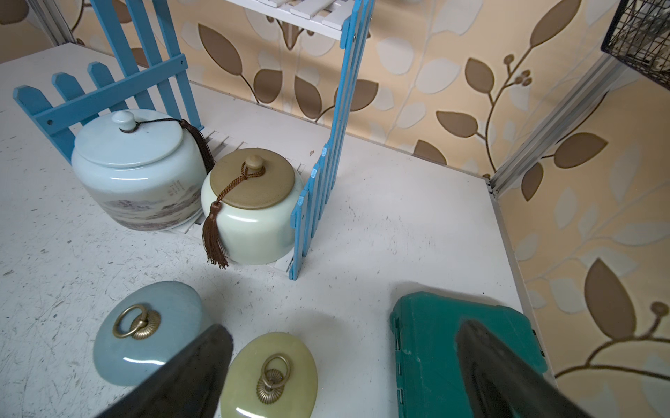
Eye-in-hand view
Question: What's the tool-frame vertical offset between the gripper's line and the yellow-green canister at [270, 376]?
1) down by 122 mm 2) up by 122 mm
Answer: 1

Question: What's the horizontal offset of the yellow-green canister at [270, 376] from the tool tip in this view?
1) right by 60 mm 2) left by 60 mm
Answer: 2

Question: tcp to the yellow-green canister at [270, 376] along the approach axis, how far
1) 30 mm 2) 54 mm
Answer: 2

